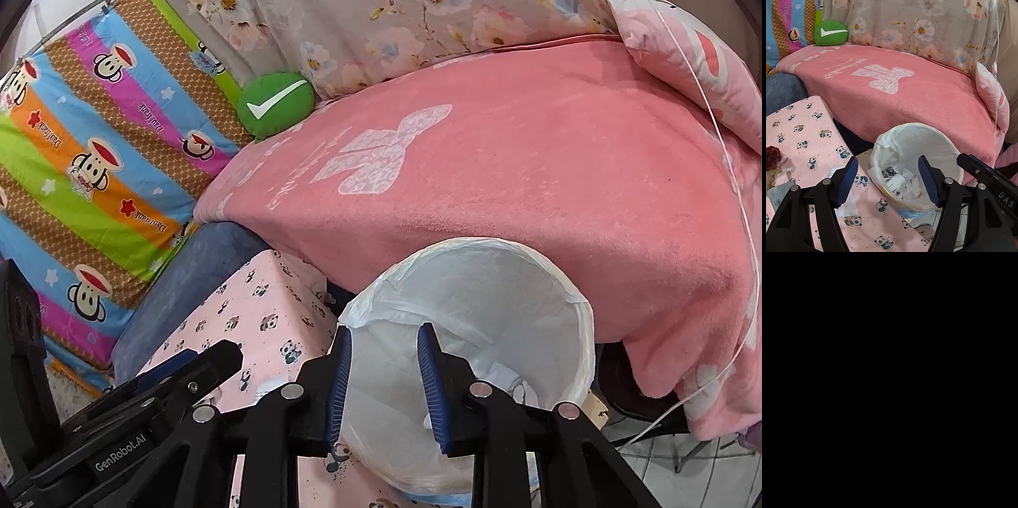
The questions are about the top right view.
<question>Find the real distance, not the image one, between the pink blanket @ <905, 100> and the panda-print sheet @ <795, 134>.
(A) 744 millimetres
(B) 359 millimetres
(C) 173 millimetres</question>
<answer>(B)</answer>
<question>Find the real distance, not the image one, between the trash bin @ <924, 139> and point <889, 202>.
(A) 339 millimetres
(B) 233 millimetres</question>
<answer>(B)</answer>
<question>Find the real distance, not the image one, between point <926, 81> and point <931, 156>.
(A) 530 millimetres
(B) 851 millimetres
(C) 330 millimetres</question>
<answer>(C)</answer>
